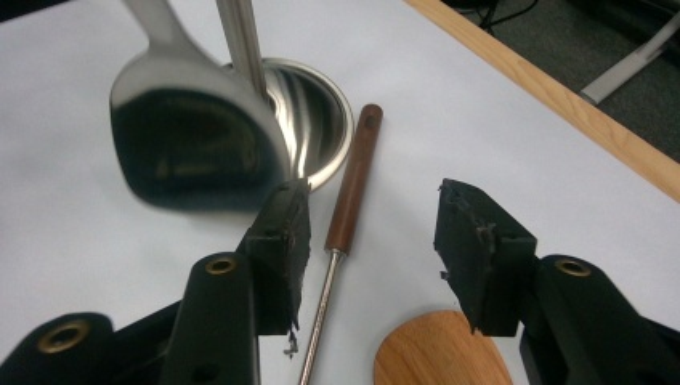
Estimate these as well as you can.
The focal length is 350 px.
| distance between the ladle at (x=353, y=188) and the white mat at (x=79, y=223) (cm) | 18.7 |
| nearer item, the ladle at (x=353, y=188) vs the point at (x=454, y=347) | point at (x=454, y=347) |
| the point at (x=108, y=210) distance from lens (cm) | 23.9 |
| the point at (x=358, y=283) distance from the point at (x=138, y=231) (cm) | 15.1 |
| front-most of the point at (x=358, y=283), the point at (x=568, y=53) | point at (x=358, y=283) |
